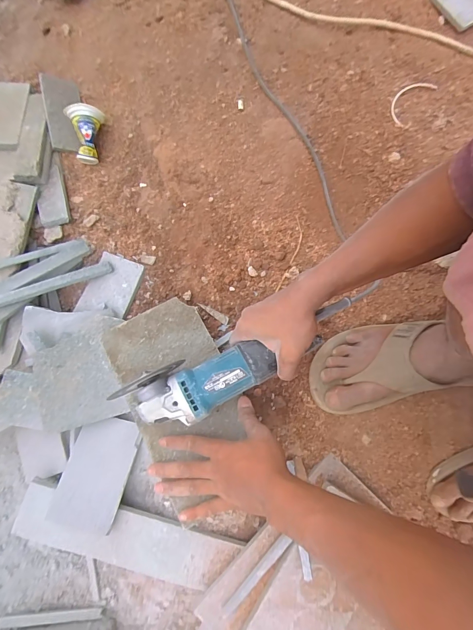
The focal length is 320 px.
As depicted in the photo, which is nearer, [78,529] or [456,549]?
[456,549]

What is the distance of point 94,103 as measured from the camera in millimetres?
646

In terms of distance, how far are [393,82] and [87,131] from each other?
1.841 ft

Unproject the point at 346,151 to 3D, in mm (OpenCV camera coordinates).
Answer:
(194, -288, 559)

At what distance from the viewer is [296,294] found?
0.365 metres

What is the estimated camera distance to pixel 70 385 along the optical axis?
487 millimetres

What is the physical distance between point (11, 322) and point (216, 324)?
345mm

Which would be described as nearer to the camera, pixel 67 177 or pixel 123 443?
pixel 123 443

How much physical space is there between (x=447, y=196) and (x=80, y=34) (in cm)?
80.6

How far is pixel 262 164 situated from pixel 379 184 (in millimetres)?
204

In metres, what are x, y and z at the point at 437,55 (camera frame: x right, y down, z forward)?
(0.356, -0.459, 0.560)

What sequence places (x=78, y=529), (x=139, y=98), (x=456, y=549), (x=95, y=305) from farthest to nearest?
(x=139, y=98) → (x=95, y=305) → (x=78, y=529) → (x=456, y=549)

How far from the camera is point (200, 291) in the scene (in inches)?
21.92

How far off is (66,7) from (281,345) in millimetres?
891

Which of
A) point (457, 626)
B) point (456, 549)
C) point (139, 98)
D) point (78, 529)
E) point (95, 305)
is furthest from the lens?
point (139, 98)

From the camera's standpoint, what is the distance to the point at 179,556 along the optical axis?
469 millimetres

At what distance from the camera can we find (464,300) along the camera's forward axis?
19.0 cm

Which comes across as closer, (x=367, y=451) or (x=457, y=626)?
(x=457, y=626)

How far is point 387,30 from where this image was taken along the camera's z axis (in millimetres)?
569

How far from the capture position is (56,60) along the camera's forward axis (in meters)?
0.675

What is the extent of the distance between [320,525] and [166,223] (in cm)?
50.4

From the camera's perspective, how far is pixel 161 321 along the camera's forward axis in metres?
0.495

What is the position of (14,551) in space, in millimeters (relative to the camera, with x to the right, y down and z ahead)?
(-352, 375, 502)
